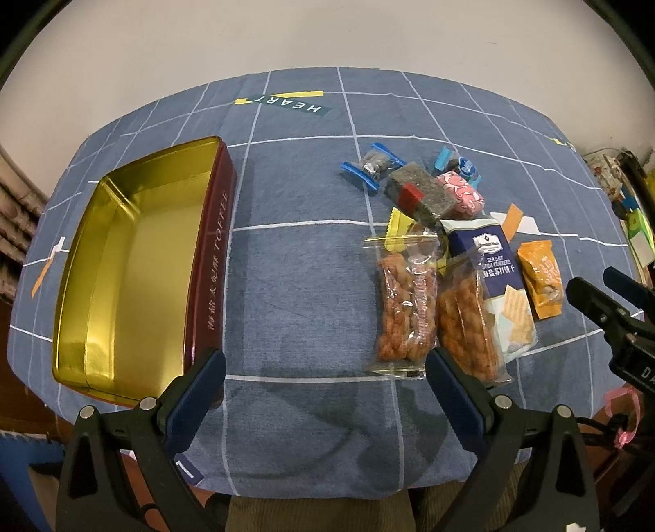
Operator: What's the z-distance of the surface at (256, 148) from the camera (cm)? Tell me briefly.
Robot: Relative to the camera, the surface at (256, 148) sits at a depth of 25.6 centimetres.
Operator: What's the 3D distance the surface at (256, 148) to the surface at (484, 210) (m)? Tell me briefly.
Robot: Going straight from the surface at (256, 148) to the surface at (484, 210) covers 0.260 metres.
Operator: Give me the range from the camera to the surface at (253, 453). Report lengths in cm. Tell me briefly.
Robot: The surface at (253, 453) appears at a camera distance of 14.2 centimetres.
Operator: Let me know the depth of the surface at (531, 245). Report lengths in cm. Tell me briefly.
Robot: Seen from the camera, the surface at (531, 245) lies at a depth of 18.2 centimetres.
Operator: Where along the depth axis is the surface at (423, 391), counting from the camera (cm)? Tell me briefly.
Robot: The range from the camera to the surface at (423, 391) is 15.8 centimetres.
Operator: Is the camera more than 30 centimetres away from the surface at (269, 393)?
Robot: no
